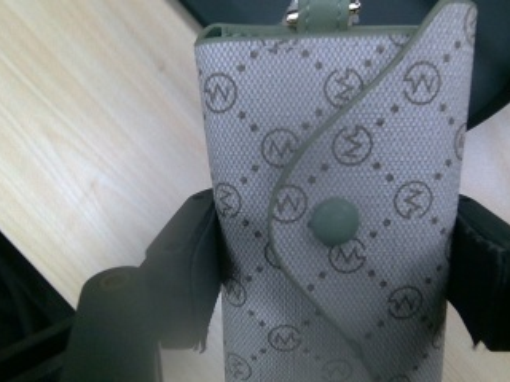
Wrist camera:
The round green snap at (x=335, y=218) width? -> 10 millimeters
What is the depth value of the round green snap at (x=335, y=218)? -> 72 millimeters
